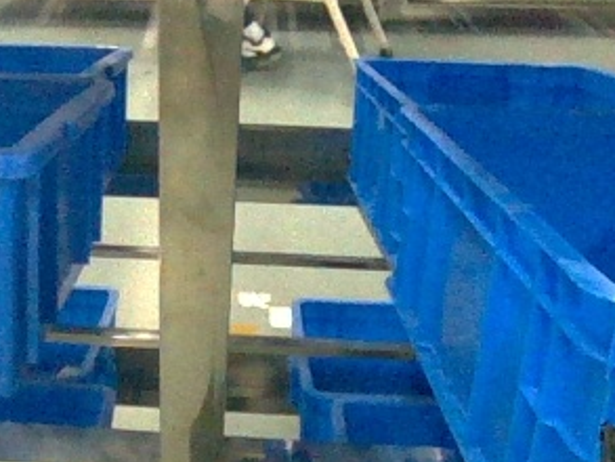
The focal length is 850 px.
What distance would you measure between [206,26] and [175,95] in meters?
0.035

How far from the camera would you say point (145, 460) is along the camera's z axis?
0.514 m

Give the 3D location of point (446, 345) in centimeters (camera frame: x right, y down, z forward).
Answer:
(9.3, 7.9, 60.1)

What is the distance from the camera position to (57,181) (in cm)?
60.3

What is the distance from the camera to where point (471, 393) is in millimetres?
512

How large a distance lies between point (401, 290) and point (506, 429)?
0.249 m

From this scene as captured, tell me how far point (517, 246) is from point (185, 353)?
182mm

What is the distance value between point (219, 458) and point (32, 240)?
0.184 m

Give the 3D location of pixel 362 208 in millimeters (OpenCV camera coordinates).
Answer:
(63, -26, 1053)

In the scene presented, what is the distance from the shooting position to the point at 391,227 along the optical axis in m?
0.848

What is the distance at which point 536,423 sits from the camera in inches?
17.05

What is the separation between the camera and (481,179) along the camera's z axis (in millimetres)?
511

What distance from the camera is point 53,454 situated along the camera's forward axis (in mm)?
510

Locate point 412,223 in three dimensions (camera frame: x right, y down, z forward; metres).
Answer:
(0.082, -0.006, 0.697)

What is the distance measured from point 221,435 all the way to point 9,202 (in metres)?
0.189

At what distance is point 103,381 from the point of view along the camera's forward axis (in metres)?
1.224

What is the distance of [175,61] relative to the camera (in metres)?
0.386
